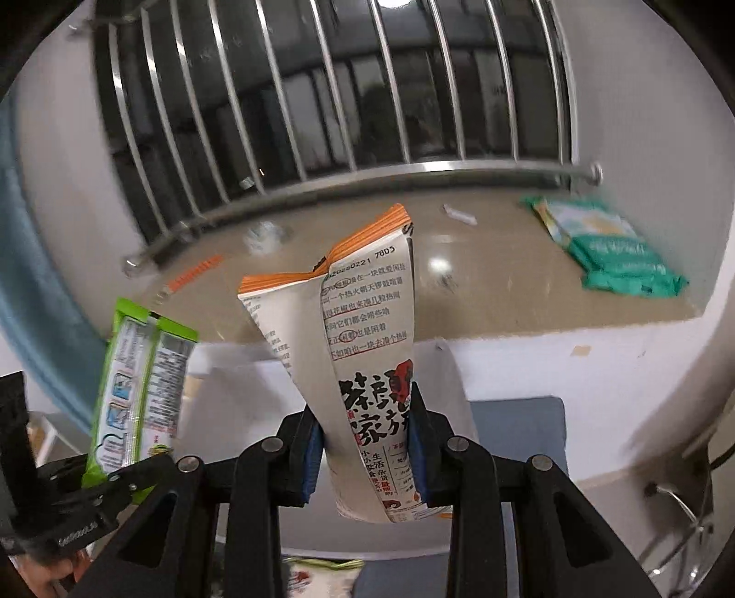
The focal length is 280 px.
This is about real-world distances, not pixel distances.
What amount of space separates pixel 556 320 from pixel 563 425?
15.1 cm

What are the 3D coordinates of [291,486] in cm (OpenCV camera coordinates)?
(-1.9, 4.6, 6.6)

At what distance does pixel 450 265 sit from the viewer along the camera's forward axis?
0.397 meters

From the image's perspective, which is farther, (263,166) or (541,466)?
(263,166)

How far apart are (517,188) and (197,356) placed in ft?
2.717

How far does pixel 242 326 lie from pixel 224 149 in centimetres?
55.4

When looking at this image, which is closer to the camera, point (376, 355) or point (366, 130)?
point (376, 355)

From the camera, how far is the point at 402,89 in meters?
0.464

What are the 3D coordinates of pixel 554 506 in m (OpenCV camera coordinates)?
(0.048, 0.047, 0.047)

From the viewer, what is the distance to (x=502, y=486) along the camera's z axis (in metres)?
0.063

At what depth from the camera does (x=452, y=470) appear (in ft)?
0.234

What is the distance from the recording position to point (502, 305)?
0.310 meters

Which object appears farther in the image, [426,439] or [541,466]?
[426,439]

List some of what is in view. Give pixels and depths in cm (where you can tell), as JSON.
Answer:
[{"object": "steel railing", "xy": [368, 180], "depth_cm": 59.6}, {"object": "beige windowsill", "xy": [460, 295], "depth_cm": 34.1}, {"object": "teal packet", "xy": [607, 244]}, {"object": "orange pen", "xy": [193, 274], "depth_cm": 59.1}]

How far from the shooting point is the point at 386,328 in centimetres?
8.7

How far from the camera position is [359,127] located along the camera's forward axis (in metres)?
0.543

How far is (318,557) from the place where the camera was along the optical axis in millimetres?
144
